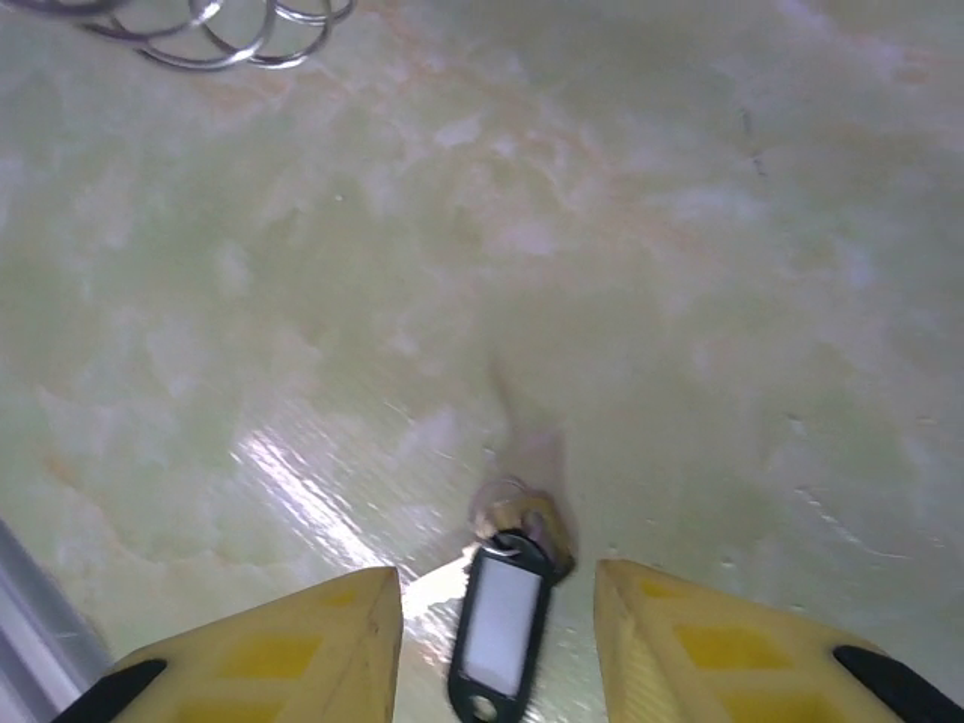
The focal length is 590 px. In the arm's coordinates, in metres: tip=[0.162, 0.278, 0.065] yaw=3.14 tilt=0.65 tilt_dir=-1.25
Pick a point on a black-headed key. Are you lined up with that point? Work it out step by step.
Black-headed key: pixel (500, 633)
Where the gripper would land, going straight down: (545, 548)
Gap right in the picture ~ -0.012 m
Gap up in the picture ~ -0.020 m
Picture right, in the arm's axes = (cos(yaw), sin(yaw)) = (cos(3.14), sin(3.14)) = (-1.000, 0.002)
Picture up, in the arm's axes = (-sin(yaw), cos(yaw)) = (-0.002, -1.000)
Move = gap right * picture right + gap up * picture up = -0.012 * (-1.000, 0.002) + (-0.020) * (-0.002, -1.000) = (0.012, 0.020) m
Goal = tip + move = (0.162, 0.278) + (0.012, 0.020) = (0.174, 0.298) m
Distance to move = sqrt(0.012**2 + 0.020**2) = 0.023 m
Lined up (within 0.02 m)? 0.023 >= 0.02, so no
